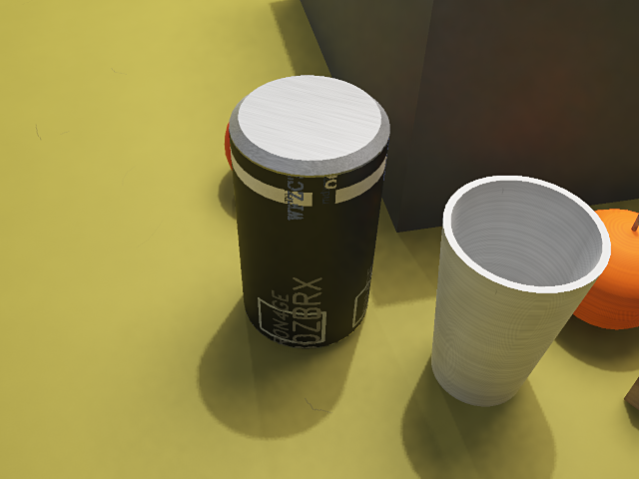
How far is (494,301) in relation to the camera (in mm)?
252

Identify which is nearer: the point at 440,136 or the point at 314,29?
the point at 440,136

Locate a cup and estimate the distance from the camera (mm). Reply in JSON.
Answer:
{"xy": [497, 311], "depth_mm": 256}

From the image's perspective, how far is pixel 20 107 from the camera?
47.3 cm

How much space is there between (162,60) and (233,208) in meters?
0.180

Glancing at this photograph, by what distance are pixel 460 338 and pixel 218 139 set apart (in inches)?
9.47

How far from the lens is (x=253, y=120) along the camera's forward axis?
267mm

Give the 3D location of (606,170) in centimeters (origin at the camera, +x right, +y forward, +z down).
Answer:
(17.1, 39.7, -4.1)

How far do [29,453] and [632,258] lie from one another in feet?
0.949

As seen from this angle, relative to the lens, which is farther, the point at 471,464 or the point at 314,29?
the point at 314,29

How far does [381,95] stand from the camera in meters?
0.388

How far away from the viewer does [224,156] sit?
44.2 centimetres

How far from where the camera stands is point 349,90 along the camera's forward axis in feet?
0.929

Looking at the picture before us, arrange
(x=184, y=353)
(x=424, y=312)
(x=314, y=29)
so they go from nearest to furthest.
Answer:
(x=184, y=353)
(x=424, y=312)
(x=314, y=29)

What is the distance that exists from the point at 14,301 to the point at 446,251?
23.2 centimetres

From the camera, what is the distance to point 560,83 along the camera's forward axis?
34.1cm

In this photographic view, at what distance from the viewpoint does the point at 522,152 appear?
1.217 feet

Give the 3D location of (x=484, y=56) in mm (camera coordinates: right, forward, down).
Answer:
(79, 319, -88)
